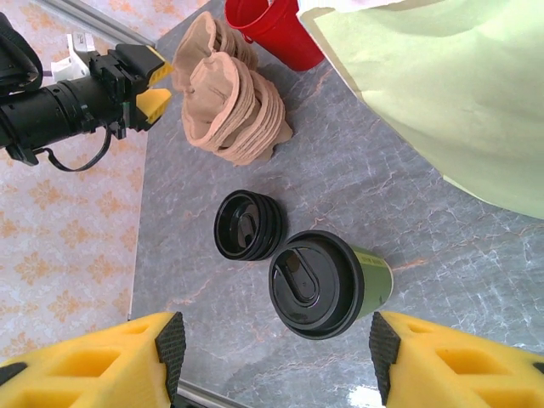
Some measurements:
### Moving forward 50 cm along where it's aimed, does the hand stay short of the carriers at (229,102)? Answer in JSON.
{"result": false}

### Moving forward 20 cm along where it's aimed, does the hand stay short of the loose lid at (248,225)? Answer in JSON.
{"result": true}

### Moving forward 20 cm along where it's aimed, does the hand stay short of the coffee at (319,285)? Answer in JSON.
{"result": false}

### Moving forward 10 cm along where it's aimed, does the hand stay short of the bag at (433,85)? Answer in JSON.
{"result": false}

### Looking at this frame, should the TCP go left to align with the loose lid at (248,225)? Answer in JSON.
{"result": true}

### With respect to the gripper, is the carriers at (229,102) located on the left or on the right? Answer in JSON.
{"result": "left"}

